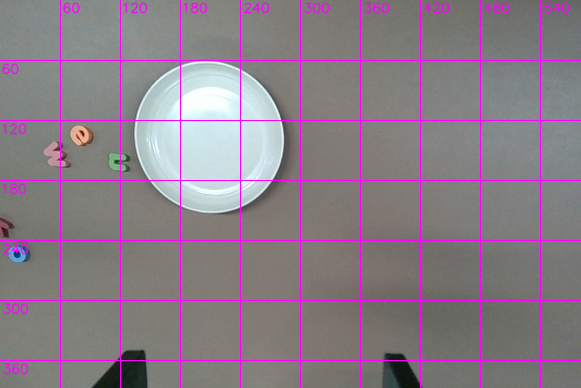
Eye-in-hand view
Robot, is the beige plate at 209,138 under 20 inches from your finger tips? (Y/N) Y
